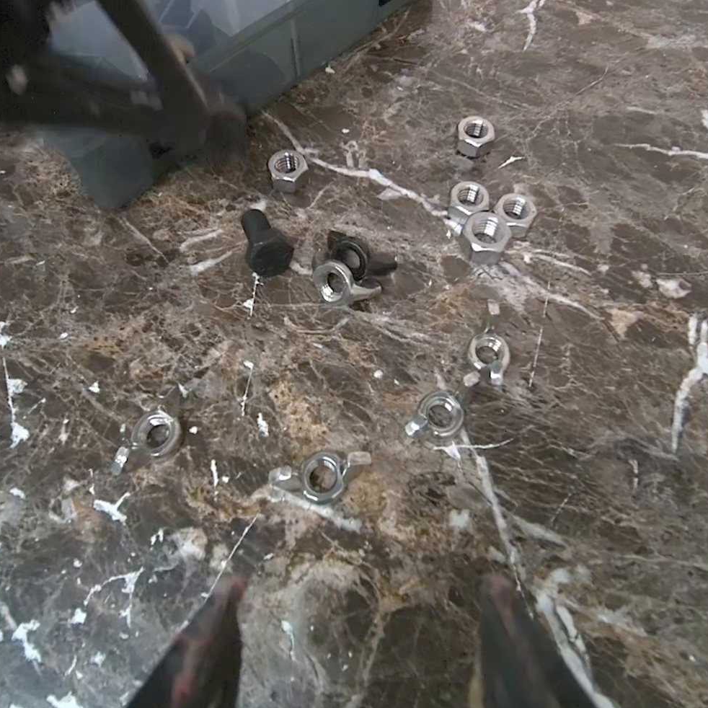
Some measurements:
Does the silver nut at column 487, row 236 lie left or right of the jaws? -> right
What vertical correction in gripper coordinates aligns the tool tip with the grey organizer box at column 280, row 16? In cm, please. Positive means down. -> -12
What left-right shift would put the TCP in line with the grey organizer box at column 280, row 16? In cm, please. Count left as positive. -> +5
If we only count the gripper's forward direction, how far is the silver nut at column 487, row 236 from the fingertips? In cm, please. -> 20
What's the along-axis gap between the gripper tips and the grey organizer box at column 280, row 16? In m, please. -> 0.25
